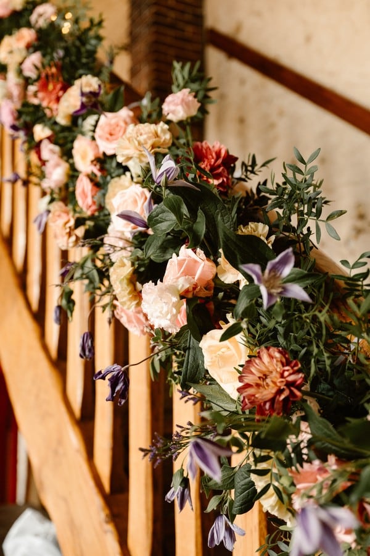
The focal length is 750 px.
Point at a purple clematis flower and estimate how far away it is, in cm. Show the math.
Position in the image: (276, 279)
Opposite edges: (250, 262), (311, 302)
Span in the image = √((311 − 250)² + (302 − 262)²) = 73 px
Actual span ≈ 6.7 cm
Depth = focal length × actual span / span in the image = 750 × 6.7 / 73 = 68.8 cm
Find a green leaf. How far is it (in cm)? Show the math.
Position in the image: (192, 364)
Opposite edges: (189, 332), (190, 383)
Span in the image = √((190 − 189)² + (383 − 332)²) = 51 px
Actual span ≈ 5.6 cm
Depth = focal length × actual span / span in the image = 750 × 5.6 / 51 = 82.4 cm
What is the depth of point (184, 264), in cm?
80.8
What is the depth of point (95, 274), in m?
1.07
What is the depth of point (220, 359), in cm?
80.4
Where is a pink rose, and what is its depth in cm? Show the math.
Position in the image: (191, 273)
Opposite edges: (171, 258), (213, 290)
Span in the image = √((213 − 171)² + (290 − 258)²) = 53 px
Actual span ≈ 5.6 cm
Depth = focal length × actual span / span in the image = 750 × 5.6 / 53 = 79.2 cm
